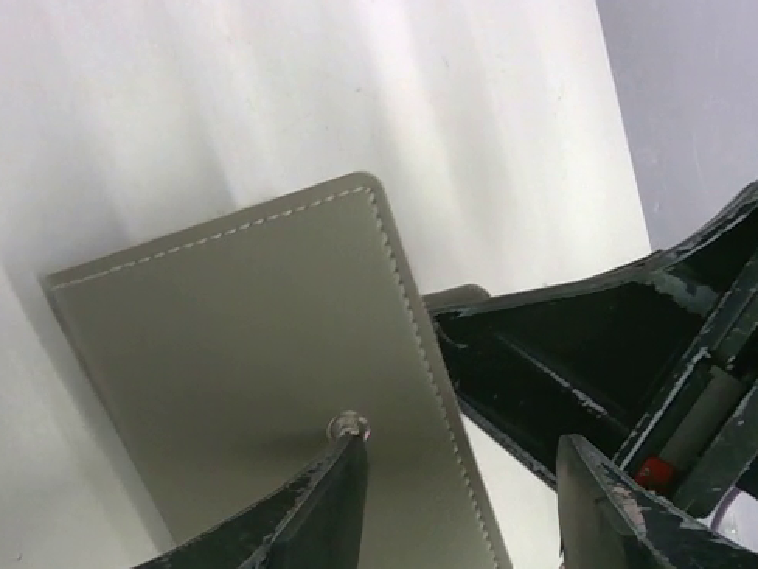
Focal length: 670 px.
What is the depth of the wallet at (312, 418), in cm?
14.8
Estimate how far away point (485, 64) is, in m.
0.347
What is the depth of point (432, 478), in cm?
15.0
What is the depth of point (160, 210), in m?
0.174
